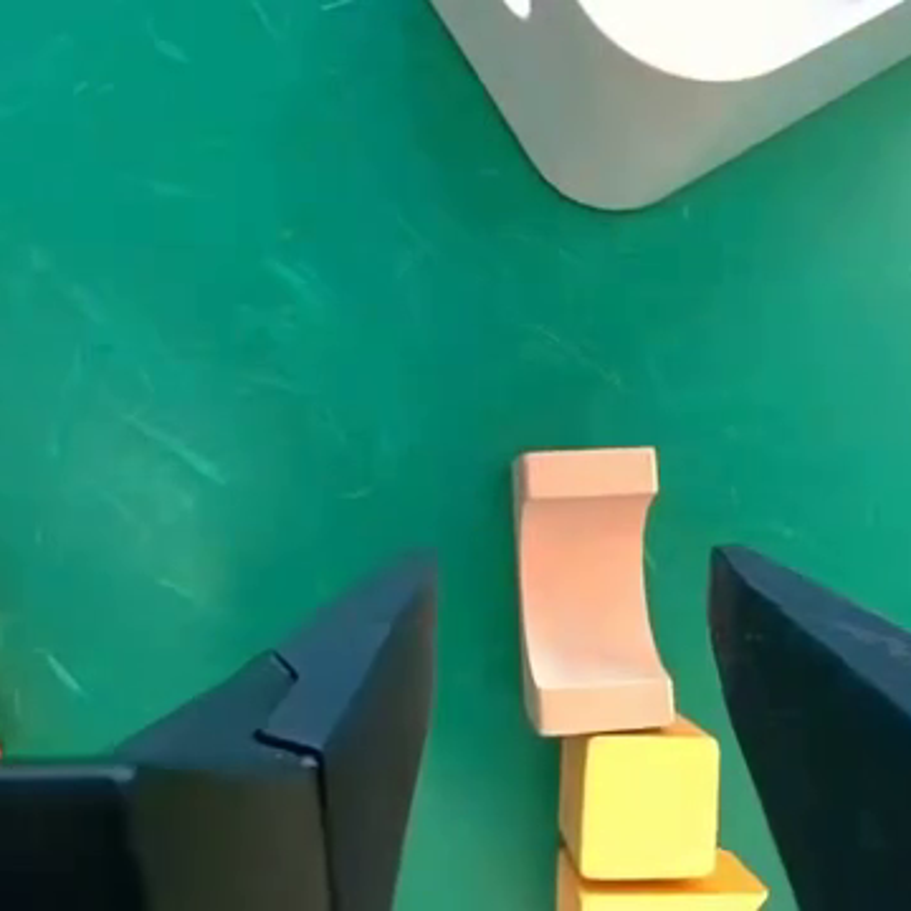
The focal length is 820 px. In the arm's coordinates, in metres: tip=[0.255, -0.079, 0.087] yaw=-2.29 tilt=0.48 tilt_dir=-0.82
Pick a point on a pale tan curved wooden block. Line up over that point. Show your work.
Pale tan curved wooden block: at (583, 492)
Going straight down, the gripper lands at: (540, 567)
Offset right in the image ≈ 0.009 m
Offset up in the image ≈ 0.017 m
Image right, in the arm's axes = (cos(yaw), sin(yaw)) = (cos(-2.29), sin(-2.29)) = (-0.659, -0.752)
Image up, in the arm's axes = (-sin(yaw), cos(yaw)) = (0.752, -0.659)
Move = offset right × image right + offset up × image up = 0.009 × (-0.659, -0.752) + 0.017 × (0.752, -0.659) = (0.007, -0.018) m
Target = tip + move = (0.255, -0.079) + (0.007, -0.018) = (0.262, -0.097) m
Distance to move = √(0.007² + (-0.018)²) = 0.019 m
Already lined up (within 0.02 m)? 0.019 < 0.02, so yes
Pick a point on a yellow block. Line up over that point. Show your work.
Yellow block: at (638, 785)
Going straight down, the gripper lands at: (540, 567)
Offset right in the image ≈ 0.020 m
Offset up in the image ≈ -0.046 m
Image right, in the arm's axes = (cos(yaw), sin(yaw)) = (cos(-2.29), sin(-2.29)) = (-0.659, -0.752)
Image up, in the arm's axes = (-sin(yaw), cos(yaw)) = (0.752, -0.659)
Move = offset right × image right + offset up × image up = 0.020 × (-0.659, -0.752) + (-0.046) × (0.752, -0.659) = (-0.048, 0.015) m
Target = tip + move = (0.255, -0.079) + (-0.048, 0.015) = (0.207, -0.064) m
Distance to move = √((-0.048)² + 0.015²) = 0.050 m
Already lined up (within 0.02 m)? 0.050 ≥ 0.02, so no
